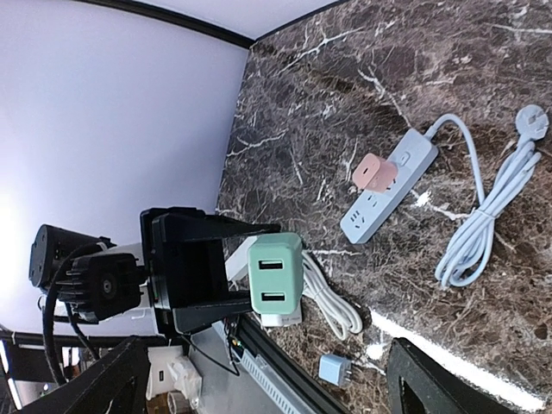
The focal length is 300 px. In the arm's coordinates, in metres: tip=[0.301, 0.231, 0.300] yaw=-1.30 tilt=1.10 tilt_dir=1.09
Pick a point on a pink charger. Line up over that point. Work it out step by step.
Pink charger: at (374, 174)
Spot straight below the gripper: (487, 285)
Offset right in the picture ≈ -0.104 m
Offset up in the picture ≈ 0.137 m
Picture right, in the arm's axes = (cos(yaw), sin(yaw)) = (cos(-1.30), sin(-1.30)) = (0.267, -0.964)
Picture up, in the arm's axes = (-sin(yaw), cos(yaw)) = (0.964, 0.267)
Move = offset right × picture right + offset up × picture up = -0.104 × (0.267, -0.964) + 0.137 × (0.964, 0.267) = (0.104, 0.137) m
New position = tip + move = (0.301, 0.231) + (0.104, 0.137) = (0.405, 0.368) m
Distance to move = √(0.104² + 0.137²) = 0.172 m
Lined up before moving (within 0.02 m)? 0.172 ≥ 0.02, so no
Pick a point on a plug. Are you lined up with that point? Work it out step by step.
Plug: at (334, 370)
Spot straight below the gripper: (487, 285)
Offset right in the picture ≈ -0.215 m
Offset up in the picture ≈ -0.126 m
Picture right, in the arm's axes = (cos(yaw), sin(yaw)) = (cos(-1.30), sin(-1.30)) = (0.267, -0.964)
Picture up, in the arm's axes = (-sin(yaw), cos(yaw)) = (0.964, 0.267)
Move = offset right × picture right + offset up × picture up = -0.215 × (0.267, -0.964) + (-0.126) × (0.964, 0.267) = (-0.179, 0.174) m
New position = tip + move = (0.301, 0.231) + (-0.179, 0.174) = (0.122, 0.405) m
Distance to move = √((-0.179)² + 0.174²) = 0.250 m
Lined up (within 0.02 m)? 0.250 ≥ 0.02, so no
